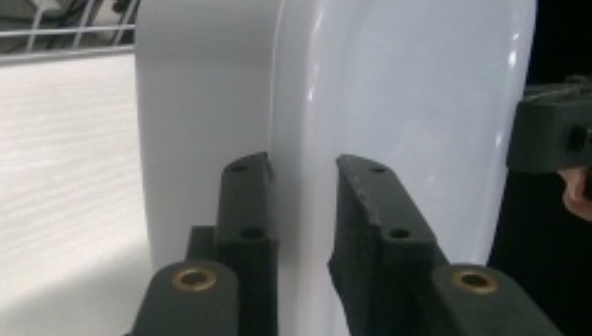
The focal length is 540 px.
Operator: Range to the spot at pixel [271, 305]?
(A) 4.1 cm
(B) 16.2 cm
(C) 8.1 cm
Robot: C
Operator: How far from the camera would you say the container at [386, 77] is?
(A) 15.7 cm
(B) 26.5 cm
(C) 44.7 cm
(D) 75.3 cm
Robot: A
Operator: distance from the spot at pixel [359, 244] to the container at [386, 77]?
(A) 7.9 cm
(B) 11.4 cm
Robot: A
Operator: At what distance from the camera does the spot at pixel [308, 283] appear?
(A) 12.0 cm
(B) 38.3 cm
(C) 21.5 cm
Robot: A
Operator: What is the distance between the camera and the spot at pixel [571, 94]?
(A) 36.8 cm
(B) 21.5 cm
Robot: B
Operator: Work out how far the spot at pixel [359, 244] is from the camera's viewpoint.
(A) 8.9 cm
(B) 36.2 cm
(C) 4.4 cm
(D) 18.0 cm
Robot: A
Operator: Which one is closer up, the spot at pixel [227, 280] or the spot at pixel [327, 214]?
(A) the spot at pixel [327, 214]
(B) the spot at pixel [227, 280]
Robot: B
